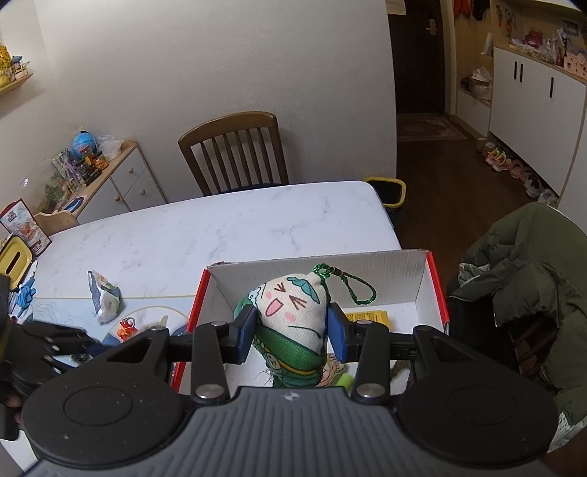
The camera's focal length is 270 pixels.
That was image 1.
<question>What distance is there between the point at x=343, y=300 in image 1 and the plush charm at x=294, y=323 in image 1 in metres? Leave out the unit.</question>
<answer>0.26</answer>
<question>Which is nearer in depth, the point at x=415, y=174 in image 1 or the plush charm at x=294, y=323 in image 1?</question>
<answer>plush charm at x=294, y=323 in image 1</answer>
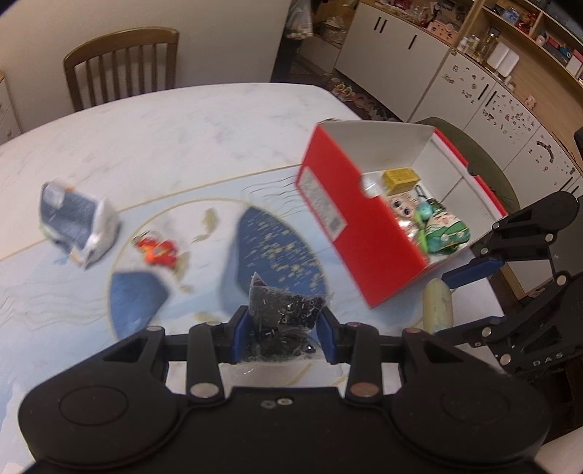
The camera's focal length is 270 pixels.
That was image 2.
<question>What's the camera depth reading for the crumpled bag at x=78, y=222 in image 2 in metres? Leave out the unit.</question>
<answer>0.24</answer>
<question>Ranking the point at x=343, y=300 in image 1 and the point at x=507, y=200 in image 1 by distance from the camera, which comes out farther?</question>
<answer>point at x=507, y=200 in image 1</answer>
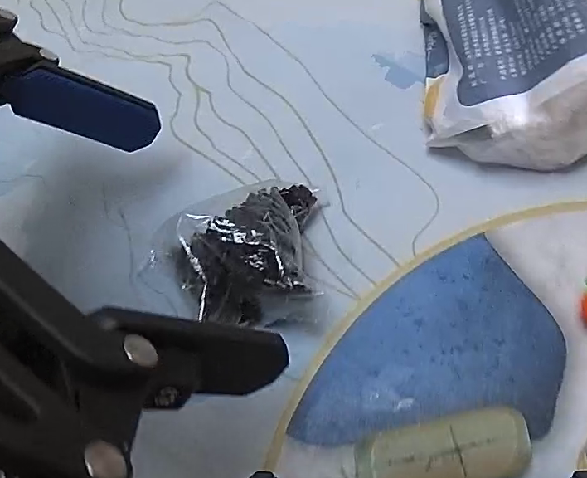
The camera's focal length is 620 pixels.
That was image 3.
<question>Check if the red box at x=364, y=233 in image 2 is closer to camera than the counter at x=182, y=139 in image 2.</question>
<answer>yes</answer>
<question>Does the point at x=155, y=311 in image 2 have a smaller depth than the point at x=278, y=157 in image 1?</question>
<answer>yes</answer>
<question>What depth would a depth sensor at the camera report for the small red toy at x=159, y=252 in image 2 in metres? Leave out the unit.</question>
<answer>0.27</answer>
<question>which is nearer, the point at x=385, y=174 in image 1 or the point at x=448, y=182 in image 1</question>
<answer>point at x=385, y=174 in image 1</answer>
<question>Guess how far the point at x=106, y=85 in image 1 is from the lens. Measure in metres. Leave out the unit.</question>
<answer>0.95</answer>
